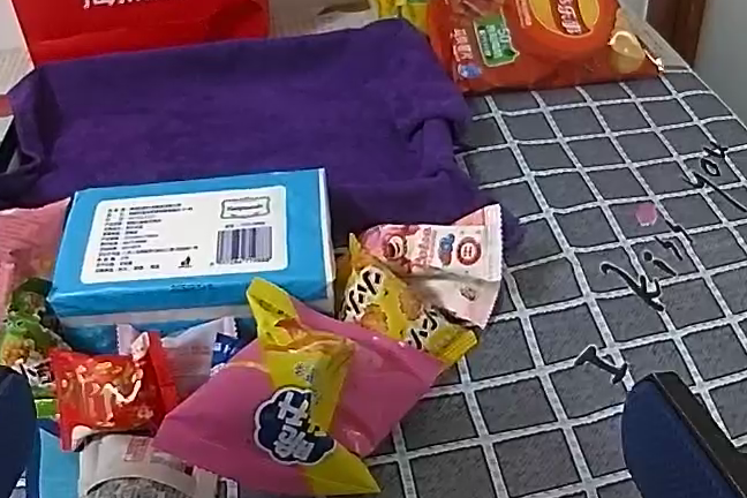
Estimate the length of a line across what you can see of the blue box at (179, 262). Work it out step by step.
Real size ≈ 15.5 cm
Edges: (54, 274), (331, 249)
Apparent size = sqrt((331 - 54)^2 + (274 - 249)^2) = 278 px
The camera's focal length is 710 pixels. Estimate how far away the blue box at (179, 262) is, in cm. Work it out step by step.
Depth = focal length * real size / apparent size = 710 * 15.5 / 278 = 39.6 cm
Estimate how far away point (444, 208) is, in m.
0.442
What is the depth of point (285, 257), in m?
0.371
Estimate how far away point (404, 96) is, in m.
0.534
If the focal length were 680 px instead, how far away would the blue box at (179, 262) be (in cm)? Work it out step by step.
Depth = focal length * real size / apparent size = 680 * 15.5 / 278 = 37.9 cm
